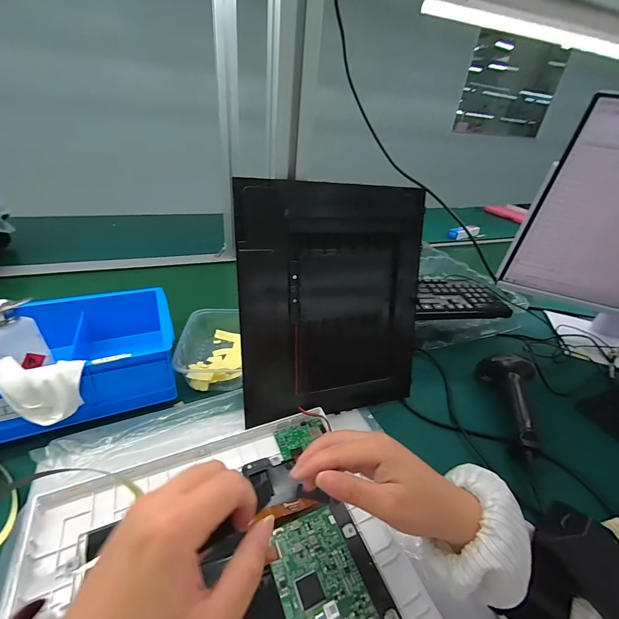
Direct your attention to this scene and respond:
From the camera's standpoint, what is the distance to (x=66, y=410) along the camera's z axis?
1.149ft

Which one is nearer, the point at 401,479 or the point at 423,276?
the point at 401,479

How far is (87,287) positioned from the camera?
86.7cm

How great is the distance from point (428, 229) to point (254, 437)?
3.594 ft

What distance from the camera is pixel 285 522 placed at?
1.013 ft

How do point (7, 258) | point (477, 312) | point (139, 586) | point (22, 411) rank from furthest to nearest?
point (7, 258) → point (477, 312) → point (22, 411) → point (139, 586)

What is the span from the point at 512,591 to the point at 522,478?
0.732 ft

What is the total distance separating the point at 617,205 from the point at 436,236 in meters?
0.62

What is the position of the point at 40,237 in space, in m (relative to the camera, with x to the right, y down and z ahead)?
(-0.734, -0.196, 0.867)

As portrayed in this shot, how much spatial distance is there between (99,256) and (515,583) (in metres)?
1.18

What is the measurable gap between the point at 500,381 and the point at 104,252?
111.8 cm

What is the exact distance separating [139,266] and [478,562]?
1.01 metres

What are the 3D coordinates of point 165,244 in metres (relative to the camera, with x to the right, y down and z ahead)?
(-0.507, -0.230, 1.120)

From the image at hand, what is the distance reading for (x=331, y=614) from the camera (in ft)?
0.84

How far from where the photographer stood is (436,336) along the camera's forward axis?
24.33 inches

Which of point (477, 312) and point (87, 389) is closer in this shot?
point (87, 389)

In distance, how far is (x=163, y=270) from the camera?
1.00m

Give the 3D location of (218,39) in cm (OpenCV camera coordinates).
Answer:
(-17.0, -50.5, 59.3)

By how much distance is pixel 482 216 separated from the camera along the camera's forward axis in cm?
157.2

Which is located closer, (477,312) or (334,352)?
(334,352)

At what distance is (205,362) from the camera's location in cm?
50.5

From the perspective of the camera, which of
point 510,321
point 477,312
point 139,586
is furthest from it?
point 510,321

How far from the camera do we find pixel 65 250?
922 millimetres
